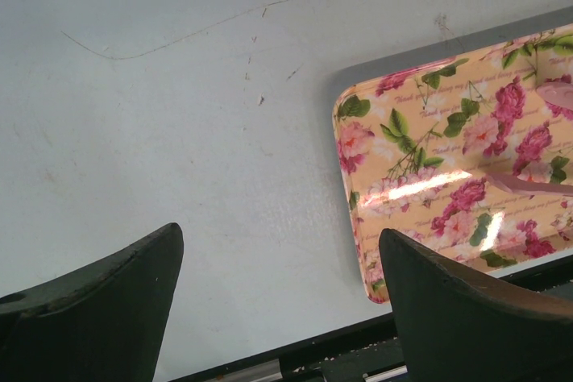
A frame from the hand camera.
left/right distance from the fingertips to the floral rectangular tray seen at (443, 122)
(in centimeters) right 13.8 centimeters
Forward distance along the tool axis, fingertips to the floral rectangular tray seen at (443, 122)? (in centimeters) 15.0 centimeters
